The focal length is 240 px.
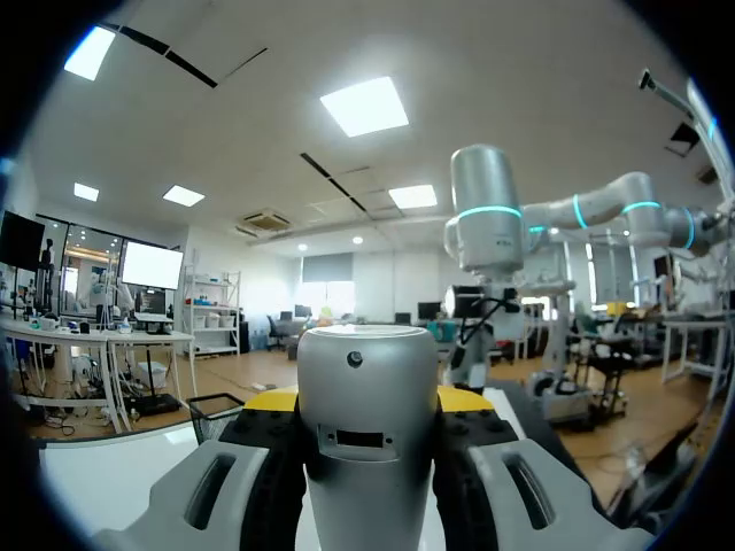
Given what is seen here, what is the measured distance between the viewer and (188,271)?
3.769m

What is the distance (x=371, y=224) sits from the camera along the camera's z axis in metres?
4.256

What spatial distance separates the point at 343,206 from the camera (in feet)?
12.129

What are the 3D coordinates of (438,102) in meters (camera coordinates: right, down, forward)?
(0.542, -1.514, 1.564)

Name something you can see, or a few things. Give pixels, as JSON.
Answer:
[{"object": "probe", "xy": [368, 441]}]

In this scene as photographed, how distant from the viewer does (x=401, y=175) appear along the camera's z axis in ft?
9.177

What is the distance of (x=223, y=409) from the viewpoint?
0.272 m

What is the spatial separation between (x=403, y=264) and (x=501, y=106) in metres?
4.112

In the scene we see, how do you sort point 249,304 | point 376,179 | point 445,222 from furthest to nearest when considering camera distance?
point 249,304 > point 445,222 > point 376,179

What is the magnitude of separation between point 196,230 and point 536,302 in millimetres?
7190

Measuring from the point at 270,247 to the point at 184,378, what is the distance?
3.629 meters

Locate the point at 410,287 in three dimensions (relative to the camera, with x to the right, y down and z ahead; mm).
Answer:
(821, 80, 5309)

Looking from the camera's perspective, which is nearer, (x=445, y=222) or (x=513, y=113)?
(x=513, y=113)

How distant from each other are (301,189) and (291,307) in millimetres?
3620

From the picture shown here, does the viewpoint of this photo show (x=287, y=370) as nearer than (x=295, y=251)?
Yes

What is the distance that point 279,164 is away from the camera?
8.011 ft

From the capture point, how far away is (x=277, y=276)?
5944mm

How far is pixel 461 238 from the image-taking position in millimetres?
319
